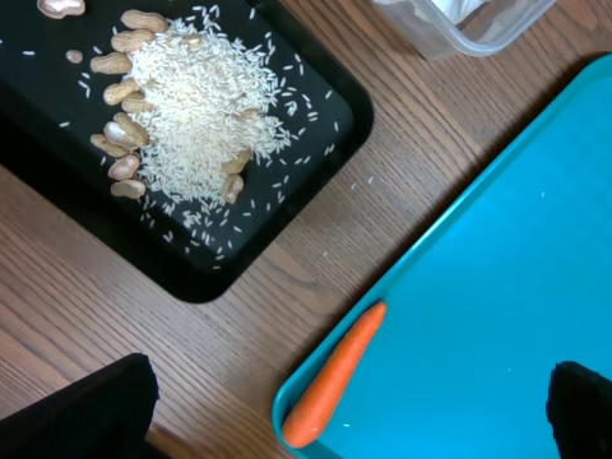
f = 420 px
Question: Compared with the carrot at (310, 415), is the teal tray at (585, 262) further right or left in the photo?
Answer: right

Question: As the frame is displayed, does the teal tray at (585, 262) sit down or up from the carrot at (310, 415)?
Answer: up

